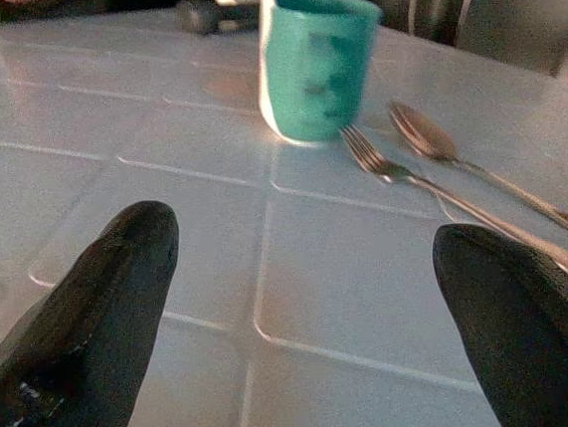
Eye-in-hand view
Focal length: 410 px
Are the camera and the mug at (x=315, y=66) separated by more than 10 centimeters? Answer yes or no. yes
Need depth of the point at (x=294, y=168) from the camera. Close to 0.278 meters.
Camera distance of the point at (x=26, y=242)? The camera is 0.208 meters from the point at (x=26, y=242).
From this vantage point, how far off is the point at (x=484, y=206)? 0.256 meters, roughly.
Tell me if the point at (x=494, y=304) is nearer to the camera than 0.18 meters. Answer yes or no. yes
